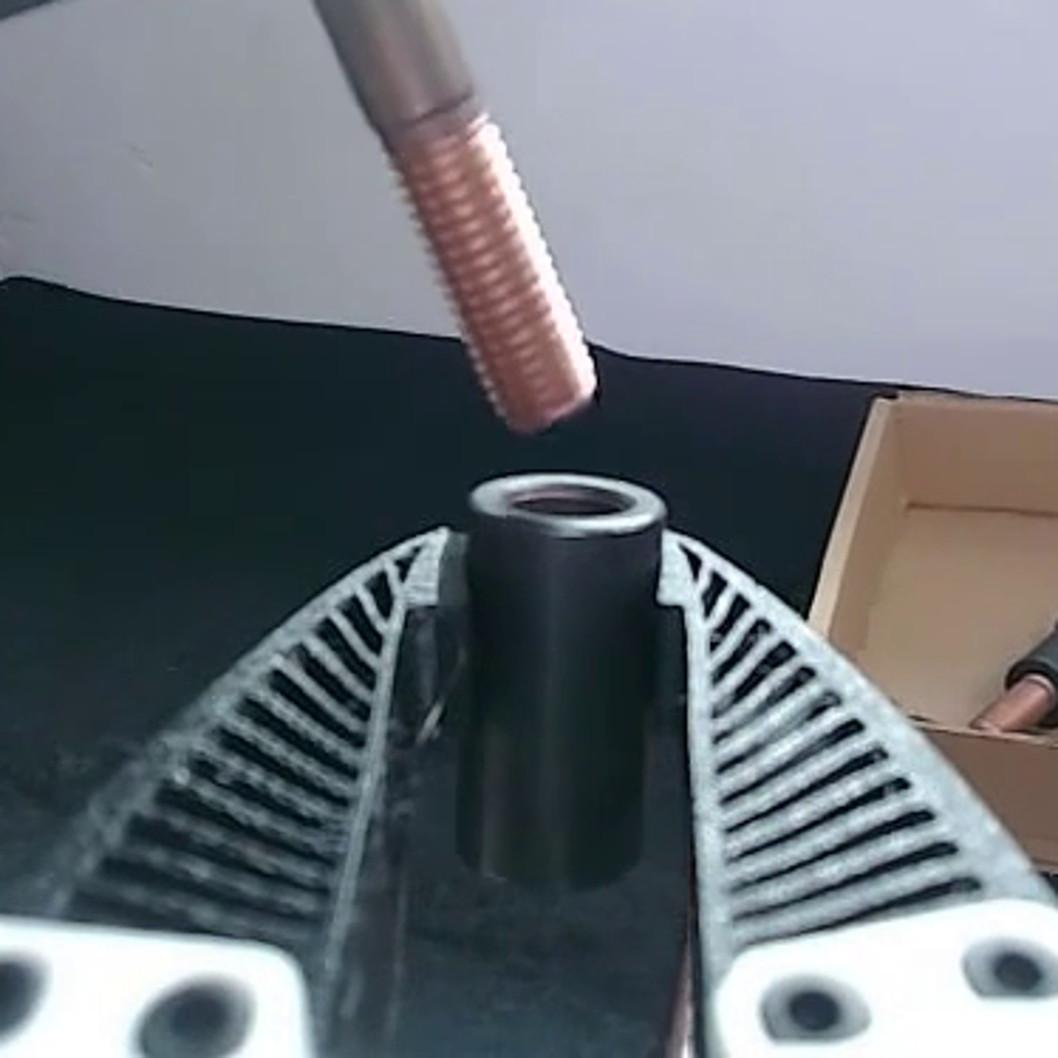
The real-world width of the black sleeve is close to 1.9 cm.
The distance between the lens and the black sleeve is 12.4 cm.
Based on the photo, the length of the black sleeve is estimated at 4.1 cm.
